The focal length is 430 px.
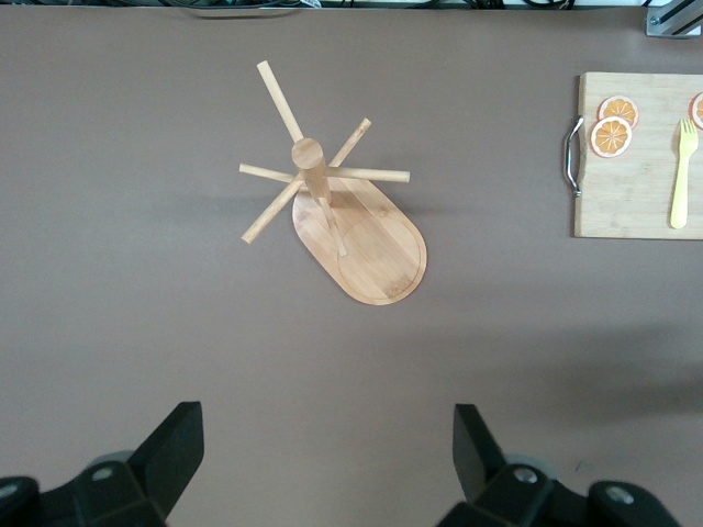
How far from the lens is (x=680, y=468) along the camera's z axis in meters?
0.653

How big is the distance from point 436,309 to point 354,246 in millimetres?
153

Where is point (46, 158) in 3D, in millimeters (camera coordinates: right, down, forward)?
(-439, -156, 600)

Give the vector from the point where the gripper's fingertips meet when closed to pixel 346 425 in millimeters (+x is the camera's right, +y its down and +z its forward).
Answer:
(-2, 172, 469)

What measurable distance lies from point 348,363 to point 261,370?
12.8 centimetres

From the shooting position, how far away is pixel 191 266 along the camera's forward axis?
2.016ft

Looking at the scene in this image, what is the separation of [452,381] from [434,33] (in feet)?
1.677

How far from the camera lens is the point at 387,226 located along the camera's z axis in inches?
24.07

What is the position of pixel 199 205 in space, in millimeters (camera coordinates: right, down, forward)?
(-224, -90, 611)

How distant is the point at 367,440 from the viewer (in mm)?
635

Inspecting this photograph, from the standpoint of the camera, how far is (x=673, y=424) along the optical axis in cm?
65.0

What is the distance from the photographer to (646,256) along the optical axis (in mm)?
638

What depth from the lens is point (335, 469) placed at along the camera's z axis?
636 mm

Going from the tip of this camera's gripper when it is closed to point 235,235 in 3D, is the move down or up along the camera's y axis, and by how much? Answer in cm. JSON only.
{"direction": "up", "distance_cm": 10.9}

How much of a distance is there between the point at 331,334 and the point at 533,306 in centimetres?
30.4

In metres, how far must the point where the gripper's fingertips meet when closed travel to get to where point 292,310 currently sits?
0.465

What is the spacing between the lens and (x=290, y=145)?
612mm

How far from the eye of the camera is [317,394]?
629mm

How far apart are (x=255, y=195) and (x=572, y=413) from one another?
57.7 centimetres

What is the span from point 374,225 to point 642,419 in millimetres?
509

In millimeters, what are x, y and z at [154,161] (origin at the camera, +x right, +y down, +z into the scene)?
(-287, -152, 607)

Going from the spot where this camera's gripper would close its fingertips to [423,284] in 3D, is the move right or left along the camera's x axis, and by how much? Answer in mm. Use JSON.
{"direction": "right", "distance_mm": 111}
